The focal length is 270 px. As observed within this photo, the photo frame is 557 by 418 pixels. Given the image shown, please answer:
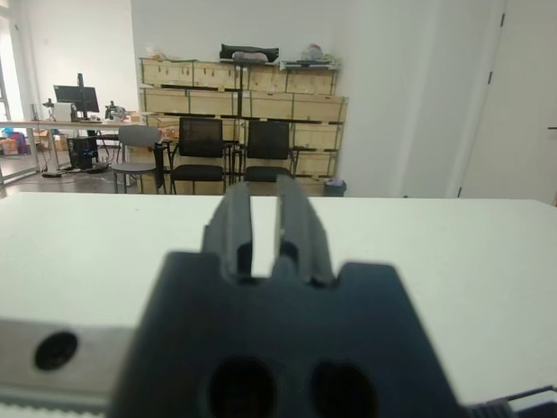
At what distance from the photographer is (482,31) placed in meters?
2.21

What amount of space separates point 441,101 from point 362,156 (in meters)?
0.81

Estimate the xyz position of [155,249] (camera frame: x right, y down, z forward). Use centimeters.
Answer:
(-17.9, 5.8, 37.6)

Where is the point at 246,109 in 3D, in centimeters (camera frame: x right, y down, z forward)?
(-35.8, -109.7, 290.6)

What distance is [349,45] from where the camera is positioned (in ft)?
8.85

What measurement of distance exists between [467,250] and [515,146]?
7.390ft

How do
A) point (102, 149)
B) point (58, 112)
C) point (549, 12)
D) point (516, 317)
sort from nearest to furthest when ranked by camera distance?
point (516, 317) < point (549, 12) < point (58, 112) < point (102, 149)

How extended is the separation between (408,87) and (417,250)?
256.9cm

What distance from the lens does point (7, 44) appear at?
3.58 meters

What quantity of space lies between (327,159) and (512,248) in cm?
265.7

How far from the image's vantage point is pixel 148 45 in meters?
2.72

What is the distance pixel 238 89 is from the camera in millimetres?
2852

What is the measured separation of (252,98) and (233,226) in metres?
3.06

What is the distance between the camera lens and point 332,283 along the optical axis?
0.06 meters

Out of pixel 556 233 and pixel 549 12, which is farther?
pixel 549 12

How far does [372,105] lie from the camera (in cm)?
266.7

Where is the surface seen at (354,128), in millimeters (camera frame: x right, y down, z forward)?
(794, -840, 2815)

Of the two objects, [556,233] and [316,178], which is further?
[316,178]

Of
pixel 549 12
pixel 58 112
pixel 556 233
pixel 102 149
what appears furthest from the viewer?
pixel 102 149

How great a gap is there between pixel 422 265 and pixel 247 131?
2624 millimetres

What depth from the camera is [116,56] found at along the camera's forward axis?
12.675 ft

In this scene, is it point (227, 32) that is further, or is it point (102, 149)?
point (102, 149)

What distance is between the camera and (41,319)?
23.0 cm
